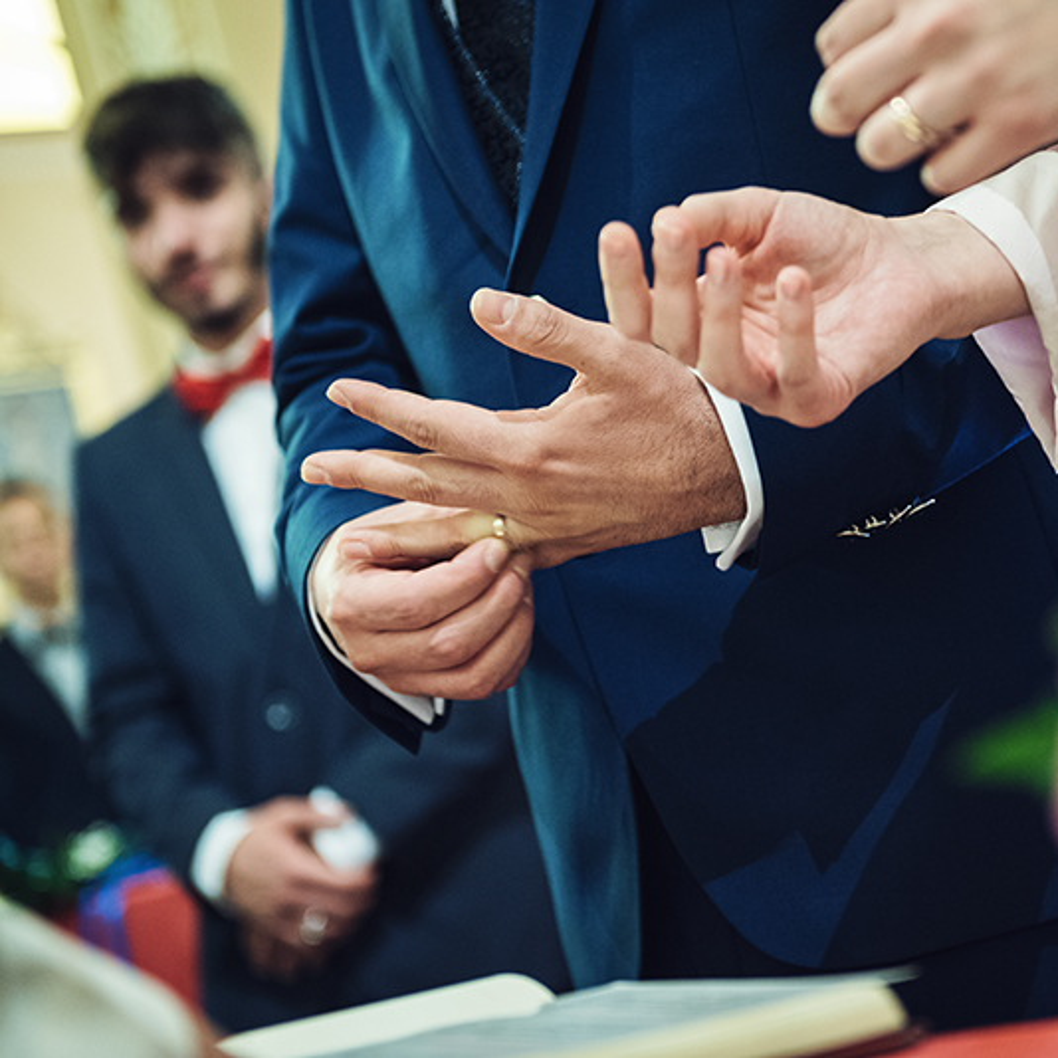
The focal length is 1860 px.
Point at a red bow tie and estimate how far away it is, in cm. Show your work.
Position in the image: (220, 385)
Endpoints: (181, 401), (268, 357)
Size in the image = √((268 − 181)² + (401 − 357)²) = 97 px
Real size ≈ 9.0 cm
Distance = focal length × real size ÷ size in the image = 1860 × 9.0 ÷ 97 = 172.6 cm
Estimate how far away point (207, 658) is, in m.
1.647
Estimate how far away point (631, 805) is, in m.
0.954
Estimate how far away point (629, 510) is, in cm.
83.0
